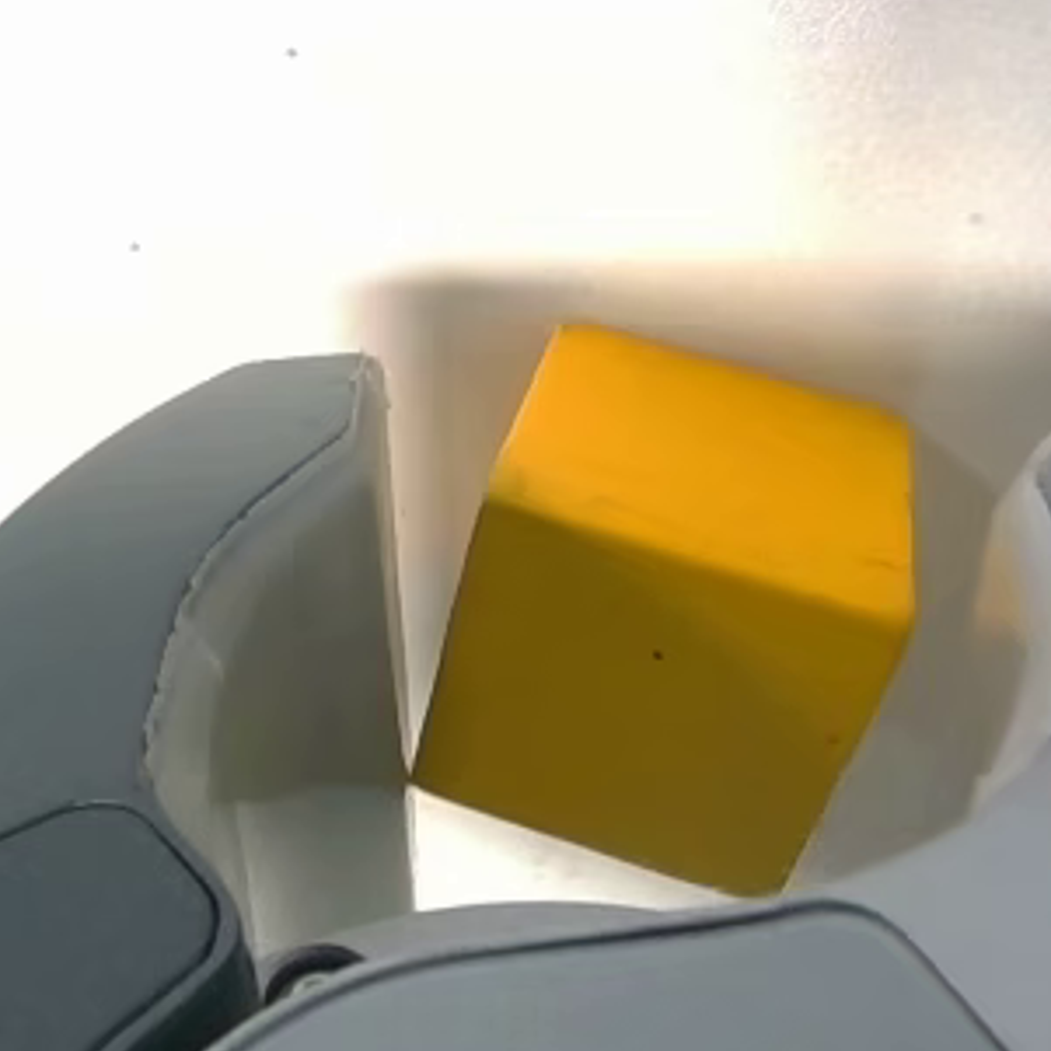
Edge to edge, how wide is the yellow cube near (682, 605) in centimetres? Reply in plain English.
The width across the yellow cube near (682, 605) works out to 3.9 centimeters.
I'd like the distance from the camera to the yellow cube near (682, 605). (in centimetres) Reply in plain English.
The yellow cube near (682, 605) appears at a camera distance of 12.5 centimeters.
